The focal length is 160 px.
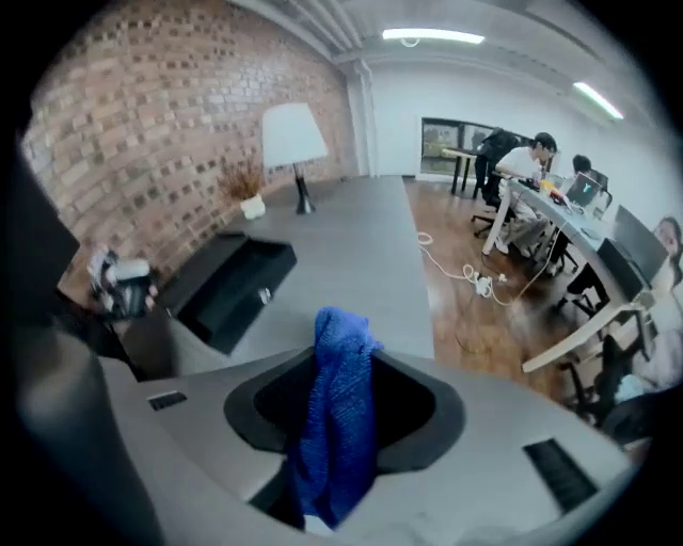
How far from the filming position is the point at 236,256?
1.096 feet

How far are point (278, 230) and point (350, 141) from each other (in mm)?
3166

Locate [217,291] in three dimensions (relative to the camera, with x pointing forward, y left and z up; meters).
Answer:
(0.307, 0.281, -0.046)

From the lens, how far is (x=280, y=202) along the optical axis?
0.754 meters

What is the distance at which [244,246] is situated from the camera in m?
0.352

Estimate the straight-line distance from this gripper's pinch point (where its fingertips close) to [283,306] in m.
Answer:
0.206

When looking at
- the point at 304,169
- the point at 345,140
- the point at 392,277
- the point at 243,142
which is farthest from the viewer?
the point at 345,140

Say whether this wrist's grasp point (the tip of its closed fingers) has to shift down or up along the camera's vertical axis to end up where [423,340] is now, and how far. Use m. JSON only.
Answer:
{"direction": "down", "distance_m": 0.047}

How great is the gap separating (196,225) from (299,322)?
78.8 cm

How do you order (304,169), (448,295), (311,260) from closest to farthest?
(311,260) < (448,295) < (304,169)

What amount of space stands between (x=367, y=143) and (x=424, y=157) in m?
1.250

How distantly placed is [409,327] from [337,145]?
272.6 cm

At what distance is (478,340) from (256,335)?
1.108 meters

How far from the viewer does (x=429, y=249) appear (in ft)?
4.549

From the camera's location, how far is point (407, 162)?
2.842 m

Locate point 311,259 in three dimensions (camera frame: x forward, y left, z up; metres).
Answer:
(0.374, 0.073, 0.027)

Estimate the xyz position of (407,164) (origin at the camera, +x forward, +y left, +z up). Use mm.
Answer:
(2873, -1361, 2238)

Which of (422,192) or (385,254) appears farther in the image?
(422,192)

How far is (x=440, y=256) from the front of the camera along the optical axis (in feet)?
4.245

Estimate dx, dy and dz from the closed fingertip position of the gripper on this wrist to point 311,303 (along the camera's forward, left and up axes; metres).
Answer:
(0.175, 0.049, -0.005)

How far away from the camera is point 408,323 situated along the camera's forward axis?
9.02 inches

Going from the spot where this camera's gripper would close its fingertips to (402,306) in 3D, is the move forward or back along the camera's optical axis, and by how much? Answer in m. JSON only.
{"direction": "forward", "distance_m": 0.145}

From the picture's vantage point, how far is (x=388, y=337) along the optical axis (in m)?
0.219

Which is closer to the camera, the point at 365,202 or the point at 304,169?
the point at 365,202

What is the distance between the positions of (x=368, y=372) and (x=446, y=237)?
180.9 cm

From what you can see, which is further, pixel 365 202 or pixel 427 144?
pixel 427 144

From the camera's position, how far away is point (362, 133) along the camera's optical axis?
104.00 inches
